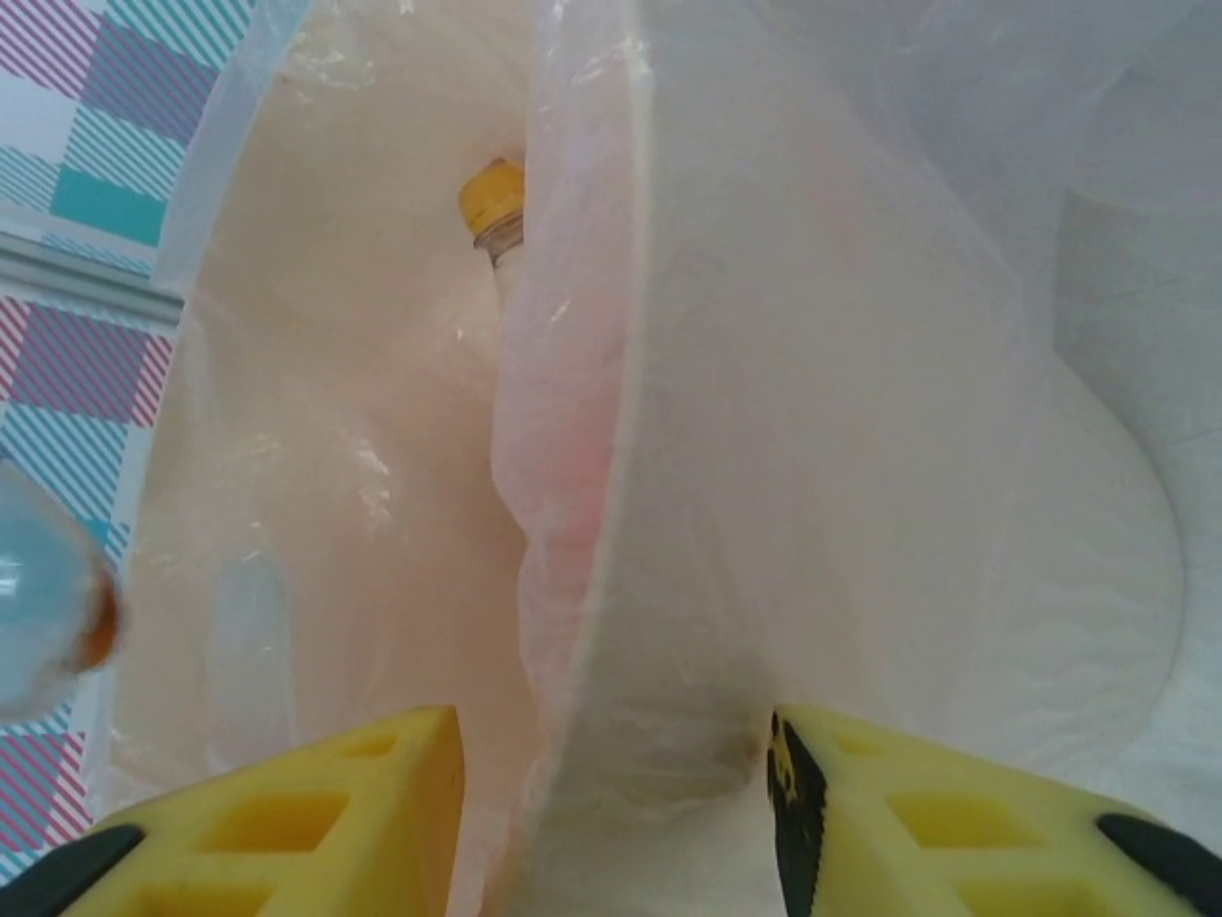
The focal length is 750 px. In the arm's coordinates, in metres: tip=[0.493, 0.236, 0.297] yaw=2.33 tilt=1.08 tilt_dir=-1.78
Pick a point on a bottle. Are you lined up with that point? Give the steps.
Bottle: at (493, 195)
Where the gripper would land if lowered straight down: (1178, 736)
Gap right in the image ≈ -0.101 m
Gap up in the image ≈ 0.171 m
Image right, in the arm's axes = (cos(yaw), sin(yaw)) = (cos(2.33), sin(2.33)) = (-0.688, 0.725)
Image up, in the arm's axes = (-sin(yaw), cos(yaw)) = (-0.725, -0.688)
Move = gap right · image right + gap up · image up = -0.101 · (-0.688, 0.725) + 0.171 · (-0.725, -0.688) = (-0.054, -0.191) m
Target = tip + move = (0.493, 0.236) + (-0.054, -0.191) = (0.439, 0.045) m
Distance to move = √((-0.054)² + (-0.191)²) = 0.198 m
Lined up (within 0.02 m)? 0.198 ≥ 0.02, so no
